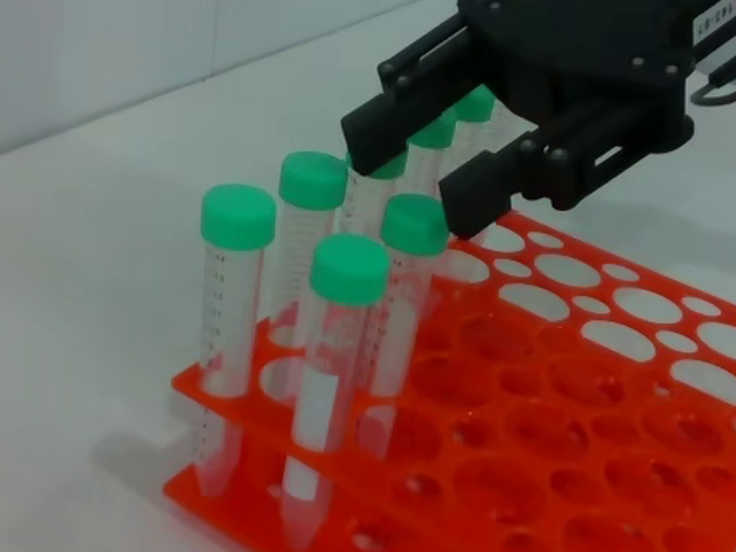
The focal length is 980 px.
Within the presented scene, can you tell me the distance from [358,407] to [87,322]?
150mm

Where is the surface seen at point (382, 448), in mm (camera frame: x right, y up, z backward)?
(4, -54, -303)

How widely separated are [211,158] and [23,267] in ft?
0.49

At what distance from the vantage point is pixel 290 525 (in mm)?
303

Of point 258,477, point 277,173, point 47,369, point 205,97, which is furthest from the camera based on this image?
point 205,97

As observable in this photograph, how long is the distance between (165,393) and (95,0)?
10.08 inches

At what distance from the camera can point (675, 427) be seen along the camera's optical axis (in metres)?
0.34

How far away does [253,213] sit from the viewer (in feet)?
0.86

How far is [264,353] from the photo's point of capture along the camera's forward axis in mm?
316

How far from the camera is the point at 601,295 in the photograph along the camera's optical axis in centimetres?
39.6

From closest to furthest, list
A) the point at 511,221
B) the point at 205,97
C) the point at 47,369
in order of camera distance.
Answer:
the point at 47,369
the point at 511,221
the point at 205,97

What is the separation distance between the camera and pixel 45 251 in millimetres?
441

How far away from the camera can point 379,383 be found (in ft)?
1.02

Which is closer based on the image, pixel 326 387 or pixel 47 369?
pixel 326 387

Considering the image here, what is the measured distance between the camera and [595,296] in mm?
394

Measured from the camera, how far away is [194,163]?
541 millimetres

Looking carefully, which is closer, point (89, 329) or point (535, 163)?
point (535, 163)

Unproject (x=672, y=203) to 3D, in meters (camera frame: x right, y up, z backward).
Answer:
(0.191, 0.045, -0.617)

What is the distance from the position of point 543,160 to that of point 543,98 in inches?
1.28

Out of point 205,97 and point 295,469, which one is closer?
point 295,469

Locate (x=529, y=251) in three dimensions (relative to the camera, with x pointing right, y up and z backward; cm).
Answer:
(6.9, 1.0, -41.7)

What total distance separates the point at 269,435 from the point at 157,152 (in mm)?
295

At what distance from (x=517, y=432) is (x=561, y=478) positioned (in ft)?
0.08
